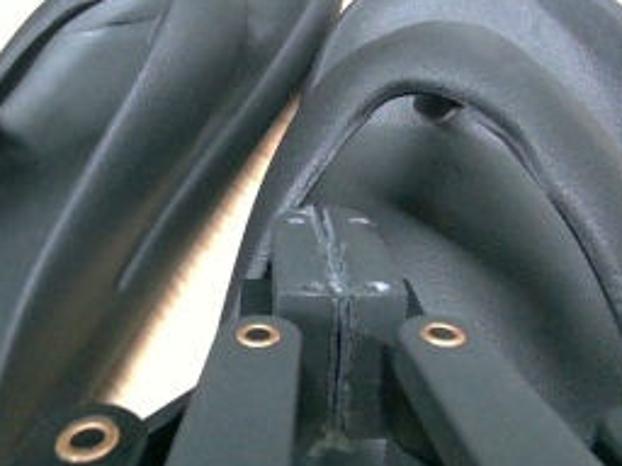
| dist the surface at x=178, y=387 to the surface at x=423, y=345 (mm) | 108 |
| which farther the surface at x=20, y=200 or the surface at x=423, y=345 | surface at x=20, y=200 |
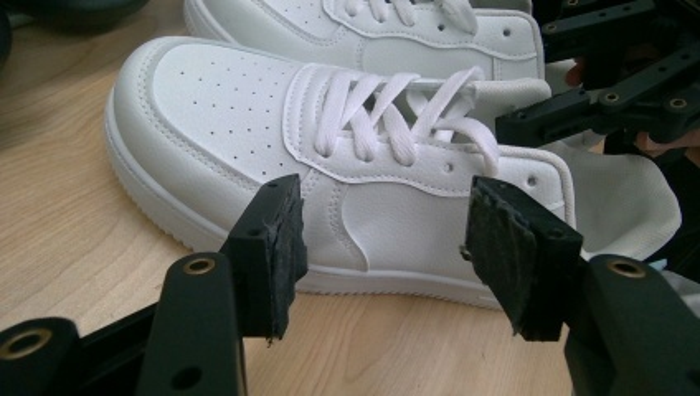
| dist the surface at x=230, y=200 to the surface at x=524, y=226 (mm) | 97 |
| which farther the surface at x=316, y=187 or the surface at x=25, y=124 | surface at x=25, y=124 |
